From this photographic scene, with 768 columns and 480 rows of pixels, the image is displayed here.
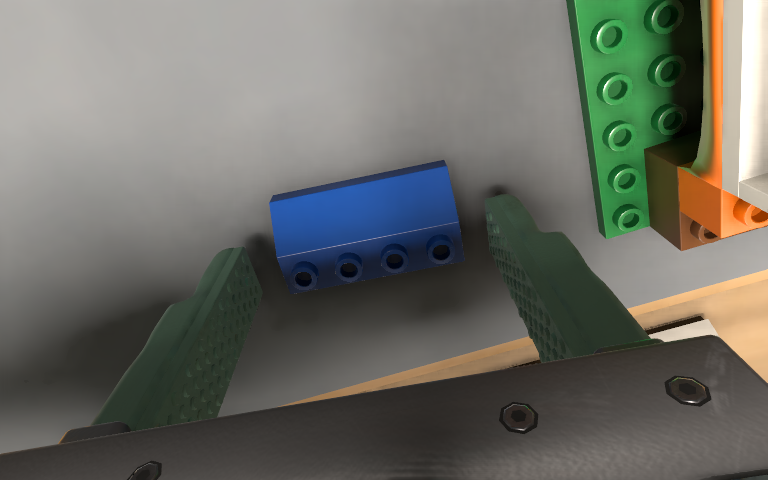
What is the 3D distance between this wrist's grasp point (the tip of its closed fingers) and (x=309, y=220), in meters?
0.023

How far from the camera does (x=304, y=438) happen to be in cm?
6.1

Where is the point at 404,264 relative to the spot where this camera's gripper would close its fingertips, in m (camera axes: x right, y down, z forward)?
(0.012, 0.006, -0.001)

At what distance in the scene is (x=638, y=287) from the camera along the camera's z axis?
0.616ft

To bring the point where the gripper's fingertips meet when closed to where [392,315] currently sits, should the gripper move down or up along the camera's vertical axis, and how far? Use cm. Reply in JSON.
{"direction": "down", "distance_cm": 3.0}

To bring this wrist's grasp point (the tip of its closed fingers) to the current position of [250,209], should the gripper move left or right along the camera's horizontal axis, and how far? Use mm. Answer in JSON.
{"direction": "left", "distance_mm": 44}

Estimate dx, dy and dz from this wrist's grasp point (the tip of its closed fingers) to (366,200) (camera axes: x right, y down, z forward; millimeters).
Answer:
(-1, -16, 2)

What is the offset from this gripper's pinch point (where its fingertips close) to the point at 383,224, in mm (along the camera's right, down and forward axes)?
(5, -8, 0)

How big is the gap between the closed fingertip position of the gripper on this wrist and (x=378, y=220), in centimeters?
1.0

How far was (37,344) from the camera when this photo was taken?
193mm

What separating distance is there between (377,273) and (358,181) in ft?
0.109

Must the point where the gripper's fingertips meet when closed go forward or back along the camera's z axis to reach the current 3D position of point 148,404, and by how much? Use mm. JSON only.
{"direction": "back", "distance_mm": 60}

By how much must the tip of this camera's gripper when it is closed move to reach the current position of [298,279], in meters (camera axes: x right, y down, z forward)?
(-0.025, 0.011, 0.004)

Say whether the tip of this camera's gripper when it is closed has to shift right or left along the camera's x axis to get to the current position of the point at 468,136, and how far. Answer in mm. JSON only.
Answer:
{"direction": "right", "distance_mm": 35}

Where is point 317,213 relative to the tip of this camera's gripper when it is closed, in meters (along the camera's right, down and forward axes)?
(-0.018, -0.012, 0.003)

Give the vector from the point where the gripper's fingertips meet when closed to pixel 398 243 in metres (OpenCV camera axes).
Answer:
(0.010, -0.001, 0.000)

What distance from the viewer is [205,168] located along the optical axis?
0.158 m

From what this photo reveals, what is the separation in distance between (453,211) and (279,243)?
6.1 cm

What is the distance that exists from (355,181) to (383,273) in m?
0.034

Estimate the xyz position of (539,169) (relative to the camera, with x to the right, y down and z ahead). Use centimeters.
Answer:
(5.6, -2.6, 16.2)
